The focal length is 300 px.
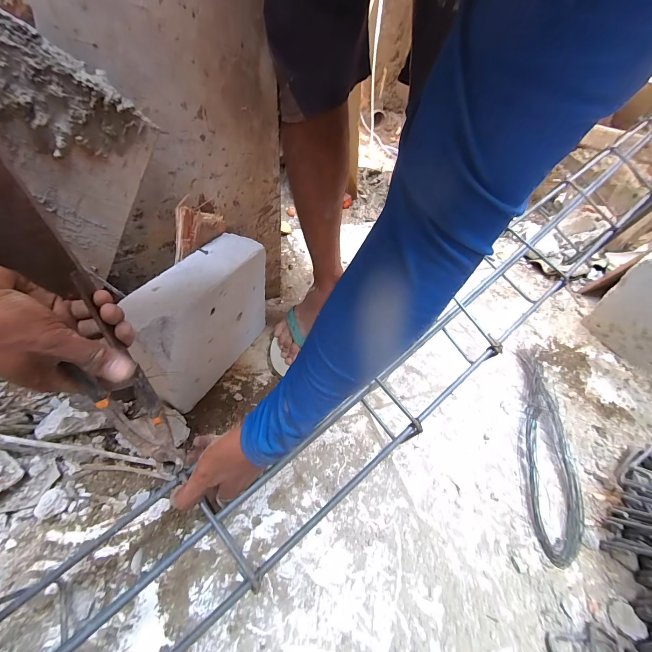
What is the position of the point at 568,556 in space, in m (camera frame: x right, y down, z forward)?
(0.327, 0.311, 0.400)

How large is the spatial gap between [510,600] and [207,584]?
0.37 meters

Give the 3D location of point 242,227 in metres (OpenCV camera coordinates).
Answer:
(-0.149, -0.175, 0.526)

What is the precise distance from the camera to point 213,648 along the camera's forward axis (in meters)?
0.32

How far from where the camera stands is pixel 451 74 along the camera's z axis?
0.14 metres

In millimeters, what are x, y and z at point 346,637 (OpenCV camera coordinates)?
(23, 348, 331)

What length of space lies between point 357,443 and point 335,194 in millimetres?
409

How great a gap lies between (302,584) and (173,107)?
61.4 cm

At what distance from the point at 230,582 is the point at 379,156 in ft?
5.60

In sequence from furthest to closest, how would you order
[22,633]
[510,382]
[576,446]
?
[510,382] → [576,446] → [22,633]

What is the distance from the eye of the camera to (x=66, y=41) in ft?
1.02

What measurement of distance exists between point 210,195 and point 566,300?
2.931 feet

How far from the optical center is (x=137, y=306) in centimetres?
35.8

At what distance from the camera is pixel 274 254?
597mm

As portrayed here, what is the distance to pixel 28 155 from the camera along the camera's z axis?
1.081ft

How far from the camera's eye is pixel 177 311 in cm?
36.6

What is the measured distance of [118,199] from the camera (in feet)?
1.25

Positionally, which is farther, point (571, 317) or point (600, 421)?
point (571, 317)

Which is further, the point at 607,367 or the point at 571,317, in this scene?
the point at 571,317

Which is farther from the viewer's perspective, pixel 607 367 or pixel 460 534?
pixel 607 367

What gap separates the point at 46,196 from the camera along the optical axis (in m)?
0.36

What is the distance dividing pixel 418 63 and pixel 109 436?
0.60 m

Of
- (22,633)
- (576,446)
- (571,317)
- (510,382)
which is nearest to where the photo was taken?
(22,633)
